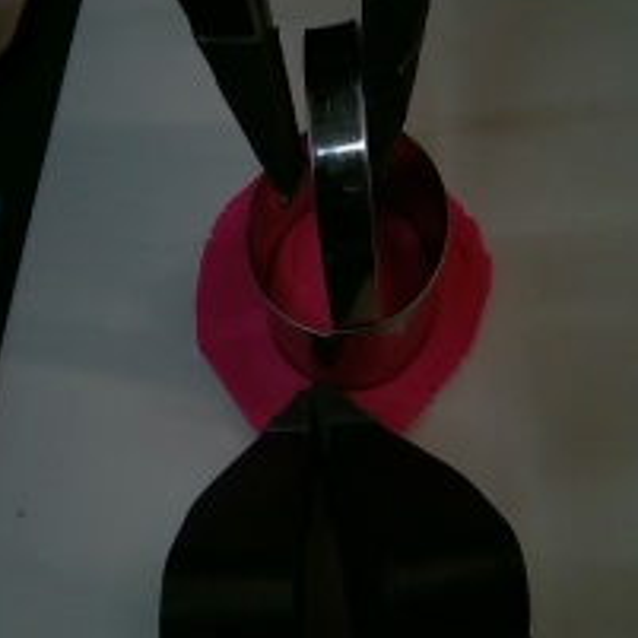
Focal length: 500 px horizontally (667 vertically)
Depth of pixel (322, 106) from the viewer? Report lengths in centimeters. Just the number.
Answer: 10.6
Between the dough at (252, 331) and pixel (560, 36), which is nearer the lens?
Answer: dough at (252, 331)
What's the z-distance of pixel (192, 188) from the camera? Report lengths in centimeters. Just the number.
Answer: 18.3
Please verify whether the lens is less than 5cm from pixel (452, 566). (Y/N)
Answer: N.
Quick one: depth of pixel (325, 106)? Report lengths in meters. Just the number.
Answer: 0.106
